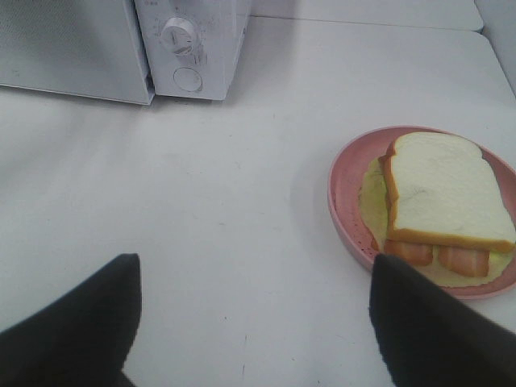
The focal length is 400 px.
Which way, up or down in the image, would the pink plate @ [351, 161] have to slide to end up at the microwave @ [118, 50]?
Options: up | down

up

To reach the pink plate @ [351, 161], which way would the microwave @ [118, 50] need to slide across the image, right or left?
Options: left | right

right

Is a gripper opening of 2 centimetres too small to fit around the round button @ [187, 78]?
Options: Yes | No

Yes

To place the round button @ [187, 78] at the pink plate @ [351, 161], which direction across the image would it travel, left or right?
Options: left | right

right

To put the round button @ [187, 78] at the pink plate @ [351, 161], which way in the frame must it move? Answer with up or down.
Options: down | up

down

